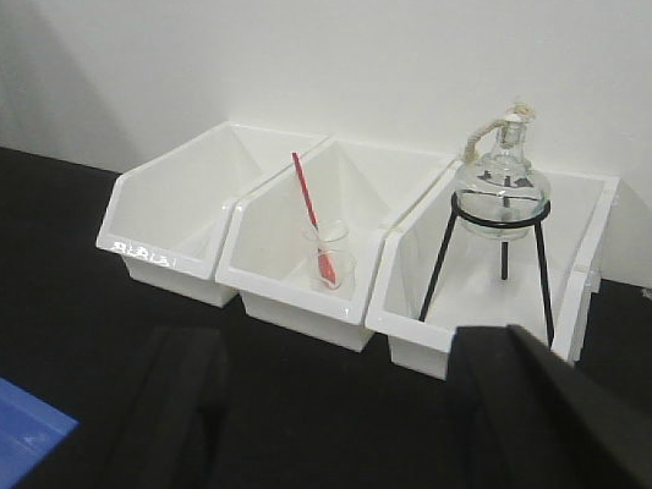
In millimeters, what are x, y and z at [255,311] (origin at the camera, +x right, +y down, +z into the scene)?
(-68, 65, 594)

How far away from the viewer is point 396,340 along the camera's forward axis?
1.670 feet

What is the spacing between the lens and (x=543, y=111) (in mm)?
570

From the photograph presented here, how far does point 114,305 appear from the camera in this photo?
2.141ft

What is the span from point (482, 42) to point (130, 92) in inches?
19.87

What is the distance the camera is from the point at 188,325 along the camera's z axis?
0.619 meters

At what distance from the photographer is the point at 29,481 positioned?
77 millimetres

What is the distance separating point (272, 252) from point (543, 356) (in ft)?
1.699

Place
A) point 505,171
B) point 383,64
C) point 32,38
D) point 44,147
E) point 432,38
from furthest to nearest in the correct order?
point 44,147 > point 32,38 > point 383,64 > point 432,38 > point 505,171

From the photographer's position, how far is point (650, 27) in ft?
1.615

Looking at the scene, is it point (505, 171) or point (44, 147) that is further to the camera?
point (44, 147)

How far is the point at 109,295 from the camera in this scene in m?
0.669

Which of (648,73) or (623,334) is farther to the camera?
(623,334)

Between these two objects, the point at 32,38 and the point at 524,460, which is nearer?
the point at 524,460

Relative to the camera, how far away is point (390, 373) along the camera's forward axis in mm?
539

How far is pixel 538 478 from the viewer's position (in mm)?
76

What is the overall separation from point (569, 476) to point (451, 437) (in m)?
0.425

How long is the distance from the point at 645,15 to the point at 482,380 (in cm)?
50.7

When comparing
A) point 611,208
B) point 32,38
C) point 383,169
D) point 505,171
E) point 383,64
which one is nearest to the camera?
point 505,171

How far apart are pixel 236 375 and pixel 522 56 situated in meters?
0.392

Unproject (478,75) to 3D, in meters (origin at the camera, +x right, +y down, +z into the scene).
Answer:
(0.149, -0.166, 0.583)

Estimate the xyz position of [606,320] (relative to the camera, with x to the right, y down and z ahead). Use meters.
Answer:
(0.265, 0.072, 0.577)

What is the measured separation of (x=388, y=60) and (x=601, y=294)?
0.321 meters
